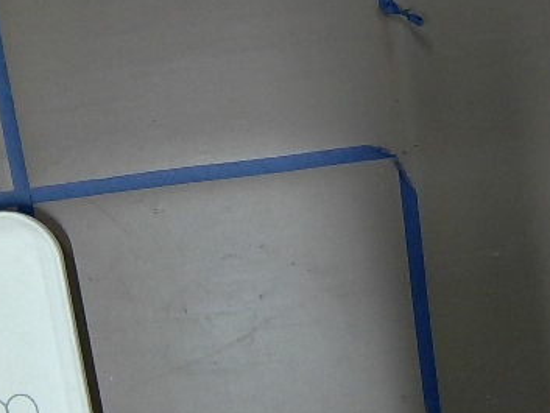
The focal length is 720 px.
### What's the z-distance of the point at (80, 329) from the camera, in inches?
19.0 inches from the camera.

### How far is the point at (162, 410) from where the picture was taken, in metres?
0.487 metres from the camera.

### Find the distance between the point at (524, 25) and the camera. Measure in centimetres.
42.0 centimetres from the camera.

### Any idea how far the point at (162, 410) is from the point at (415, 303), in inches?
roughly 7.1 inches

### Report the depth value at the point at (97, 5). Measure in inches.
That's 17.5 inches.

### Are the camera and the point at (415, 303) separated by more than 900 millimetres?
Nope

